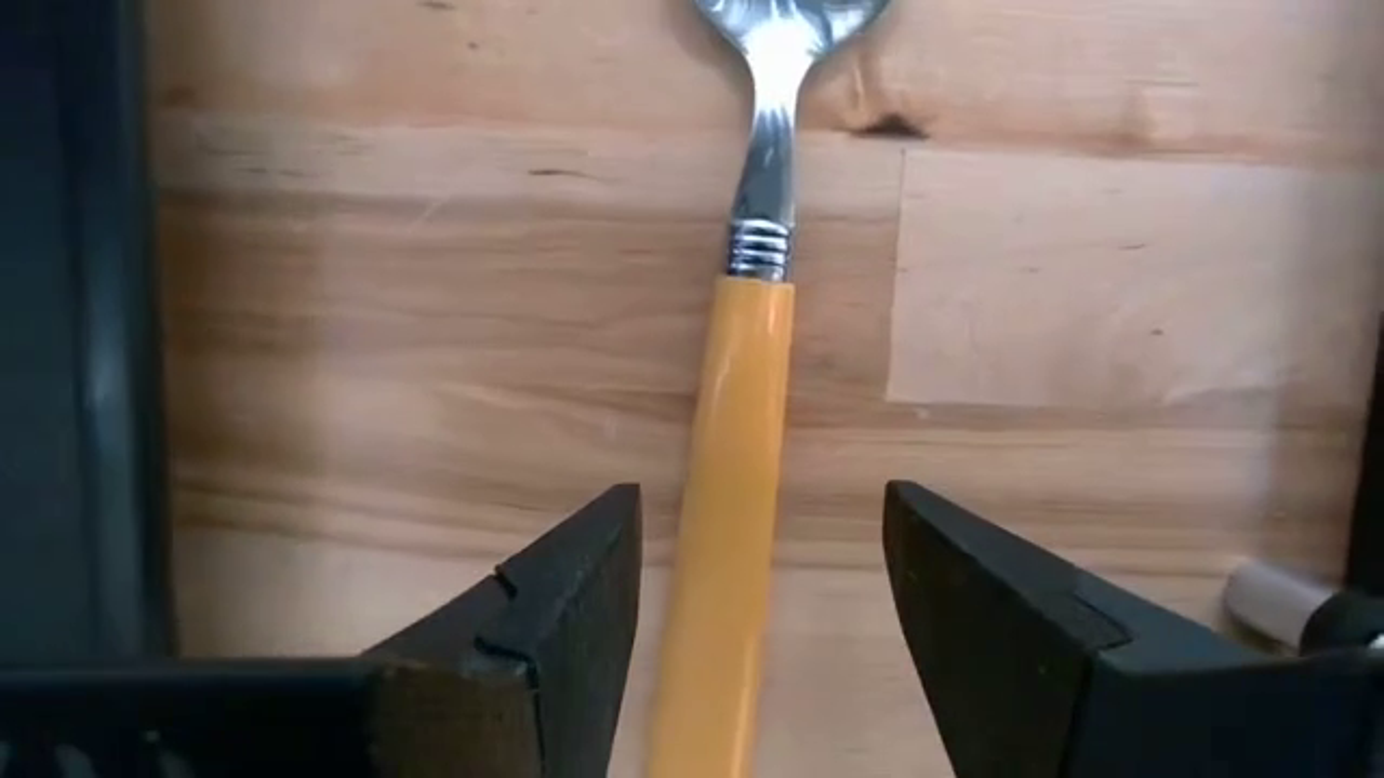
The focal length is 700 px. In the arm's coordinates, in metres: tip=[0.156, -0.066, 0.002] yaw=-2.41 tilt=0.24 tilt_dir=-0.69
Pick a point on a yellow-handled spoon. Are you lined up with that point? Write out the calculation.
Yellow-handled spoon: at (734, 433)
Where the gripper would land: (768, 486)
Gap right in the picture ~ -0.006 m
Gap up in the picture ~ 0.010 m
Picture right, in the arm's axes = (cos(yaw), sin(yaw)) = (cos(-2.41), sin(-2.41)) = (-0.744, -0.668)
Picture up, in the arm's axes = (-sin(yaw), cos(yaw)) = (0.668, -0.744)
Move = gap right * picture right + gap up * picture up = -0.006 * (-0.744, -0.668) + 0.010 * (0.668, -0.744) = (0.011, -0.003) m
Goal = tip + move = (0.156, -0.066) + (0.011, -0.003) = (0.167, -0.069) m
Length of the move = sqrt(0.011**2 + (-0.003)**2) = 0.011 m
Lined up (within 0.02 m)? 0.011 < 0.02, so yes
